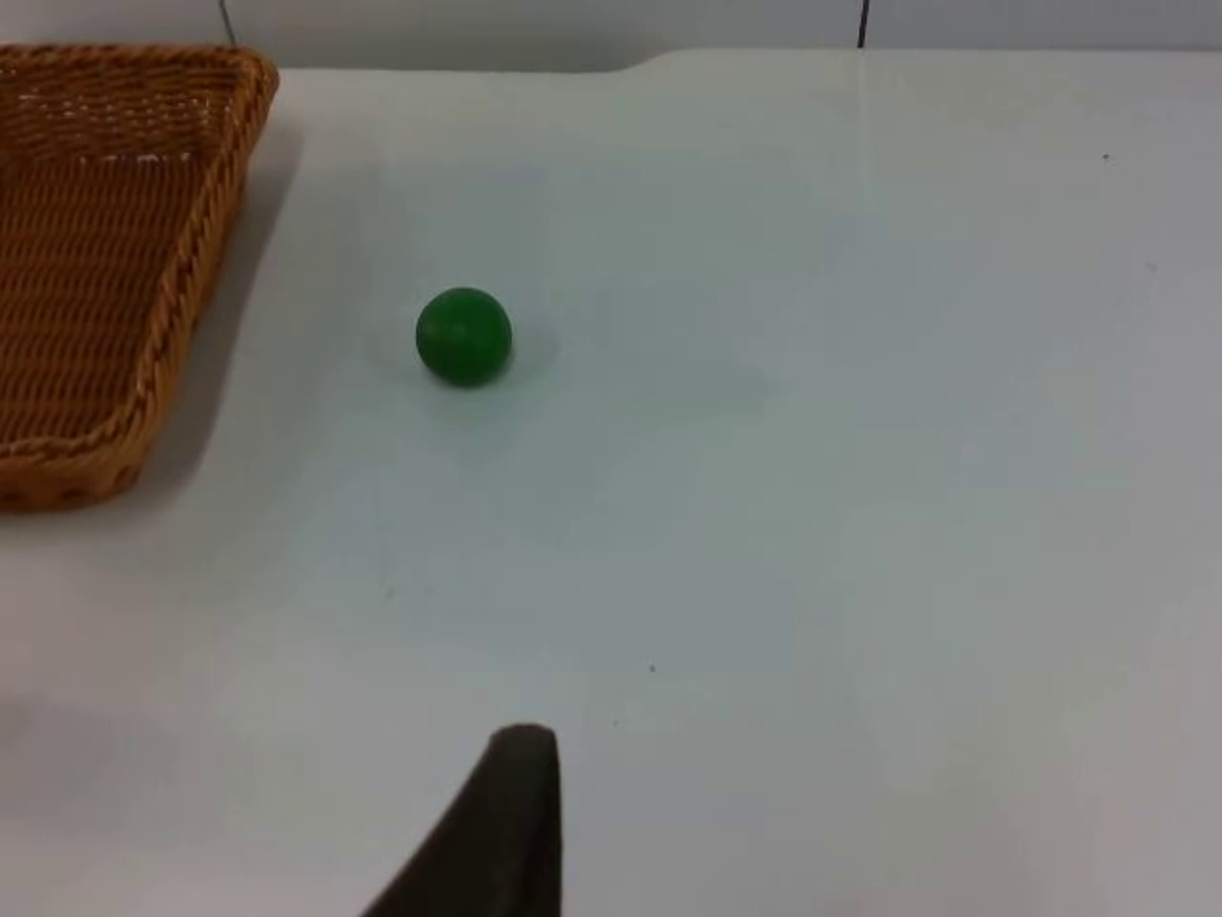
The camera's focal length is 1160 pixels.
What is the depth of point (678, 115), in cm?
68.8
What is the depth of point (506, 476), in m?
0.512
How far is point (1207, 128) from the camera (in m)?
0.659
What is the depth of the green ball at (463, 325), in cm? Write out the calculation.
Physical size ≈ 4.4 cm
Edges: (463, 289), (463, 384)
Apparent size = 384 - 289 = 95 px
Depth = focal length * physical size / apparent size = 1160 * 4.4 / 95 = 53.7 cm
